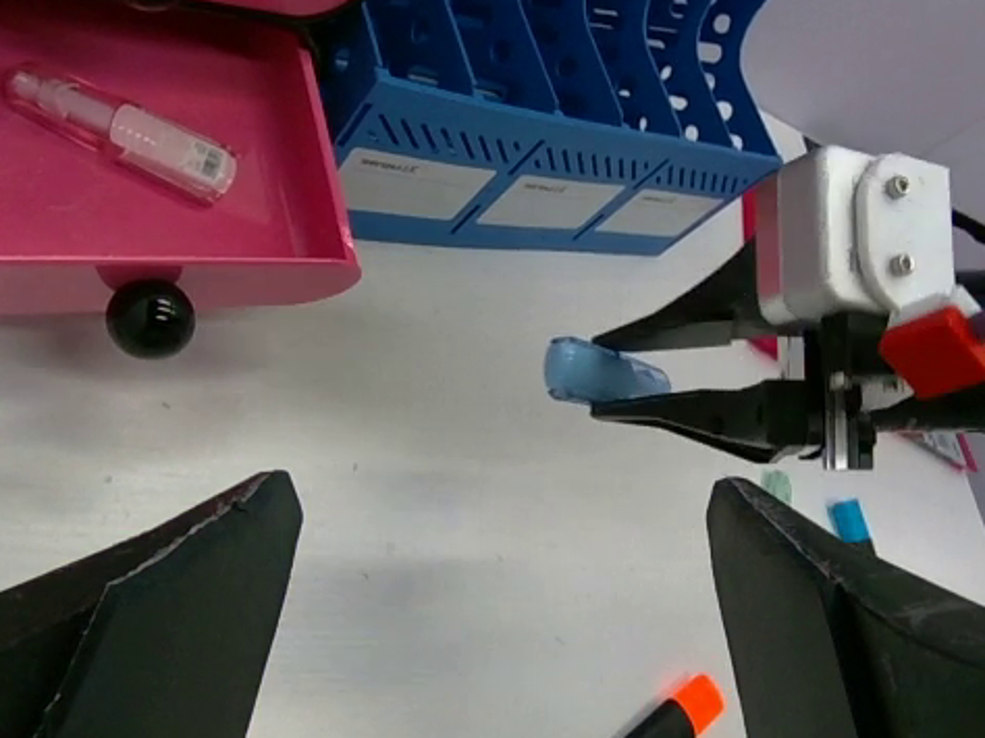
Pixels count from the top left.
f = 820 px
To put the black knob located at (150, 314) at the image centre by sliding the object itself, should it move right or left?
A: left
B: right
B

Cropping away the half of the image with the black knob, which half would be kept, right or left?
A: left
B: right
B

